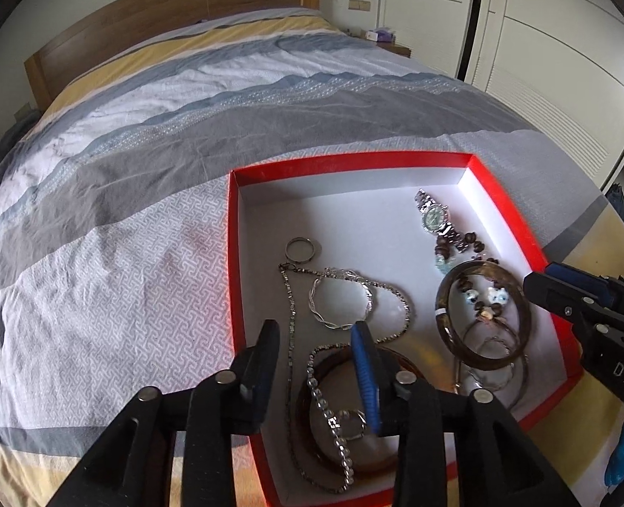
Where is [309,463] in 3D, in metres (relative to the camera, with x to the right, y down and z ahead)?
(-0.002, 0.108, 0.104)

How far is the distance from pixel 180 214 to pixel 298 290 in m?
0.122

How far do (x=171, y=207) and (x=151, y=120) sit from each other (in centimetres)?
25.8

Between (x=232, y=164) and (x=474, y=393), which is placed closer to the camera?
(x=474, y=393)

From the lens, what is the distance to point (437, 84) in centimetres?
41.7

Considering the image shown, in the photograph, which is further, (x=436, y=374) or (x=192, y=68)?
(x=192, y=68)

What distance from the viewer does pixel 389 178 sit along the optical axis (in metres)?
0.200

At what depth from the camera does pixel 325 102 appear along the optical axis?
317 mm

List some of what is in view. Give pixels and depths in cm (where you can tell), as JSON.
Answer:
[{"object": "small ring", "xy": [301, 249]}, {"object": "red box", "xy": [504, 199], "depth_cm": 16.5}, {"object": "rhinestone strand", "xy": [331, 416]}, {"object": "dark tortoiseshell bangle", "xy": [484, 316]}, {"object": "twisted silver bracelet", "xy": [338, 295]}, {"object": "silver chain", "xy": [292, 311]}]

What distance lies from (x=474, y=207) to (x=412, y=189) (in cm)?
6.1

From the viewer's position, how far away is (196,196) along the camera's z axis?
8.31 inches

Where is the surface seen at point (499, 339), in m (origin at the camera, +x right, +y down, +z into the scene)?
(0.128, 0.058, 0.138)

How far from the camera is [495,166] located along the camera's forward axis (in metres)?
0.243

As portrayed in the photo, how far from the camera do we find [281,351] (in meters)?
0.140

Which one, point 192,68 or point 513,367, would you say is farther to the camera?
point 192,68

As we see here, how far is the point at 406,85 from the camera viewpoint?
1.275 feet

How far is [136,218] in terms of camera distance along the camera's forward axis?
19.9 centimetres

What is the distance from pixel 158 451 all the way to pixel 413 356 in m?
0.136
